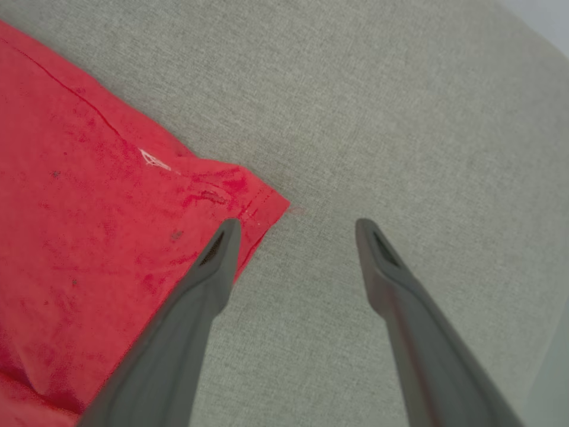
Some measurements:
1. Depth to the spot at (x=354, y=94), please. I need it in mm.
198 millimetres.
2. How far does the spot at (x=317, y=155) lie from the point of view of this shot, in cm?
Approximately 19.3 centimetres.
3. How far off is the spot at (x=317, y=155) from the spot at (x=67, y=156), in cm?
Straight line: 14.9 centimetres.
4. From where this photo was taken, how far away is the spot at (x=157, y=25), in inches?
That's 6.9 inches.
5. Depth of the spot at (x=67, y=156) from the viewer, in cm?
I'd say 16.7 centimetres.
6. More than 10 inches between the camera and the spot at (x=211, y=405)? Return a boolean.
False
